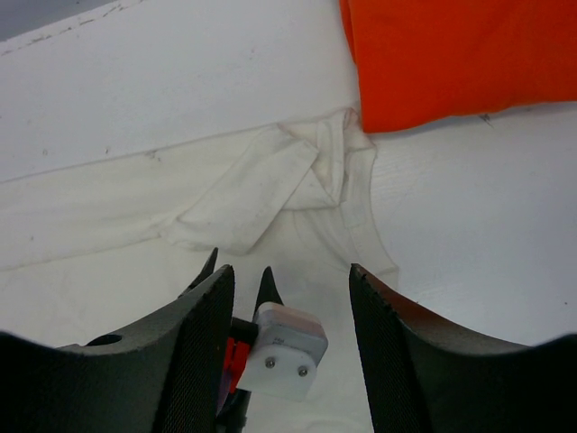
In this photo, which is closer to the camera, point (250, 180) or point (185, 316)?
point (185, 316)

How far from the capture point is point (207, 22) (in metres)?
0.426

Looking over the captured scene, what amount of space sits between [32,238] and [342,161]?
412mm

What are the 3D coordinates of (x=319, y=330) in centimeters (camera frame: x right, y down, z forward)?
(1.4, 6.2, 20.4)

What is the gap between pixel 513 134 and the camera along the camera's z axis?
15.06 inches

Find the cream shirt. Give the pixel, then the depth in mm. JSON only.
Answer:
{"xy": [252, 194], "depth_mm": 403}

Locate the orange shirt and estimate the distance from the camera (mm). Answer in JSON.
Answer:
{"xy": [468, 54], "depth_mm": 326}

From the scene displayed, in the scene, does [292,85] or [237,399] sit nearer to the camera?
[237,399]

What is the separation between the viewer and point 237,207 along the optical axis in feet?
1.327

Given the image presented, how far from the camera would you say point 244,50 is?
16.55 inches

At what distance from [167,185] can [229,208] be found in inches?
3.53

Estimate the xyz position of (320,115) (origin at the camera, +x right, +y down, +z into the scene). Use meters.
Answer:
(0.029, -0.124, 0.409)

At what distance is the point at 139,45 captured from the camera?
1.441 ft

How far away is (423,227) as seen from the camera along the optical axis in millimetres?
396

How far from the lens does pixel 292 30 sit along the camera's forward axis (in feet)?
1.352

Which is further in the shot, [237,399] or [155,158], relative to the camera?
[155,158]

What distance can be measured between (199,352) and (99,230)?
41.6 centimetres

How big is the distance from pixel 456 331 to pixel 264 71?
40.1 centimetres

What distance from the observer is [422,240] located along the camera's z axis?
39.6 cm
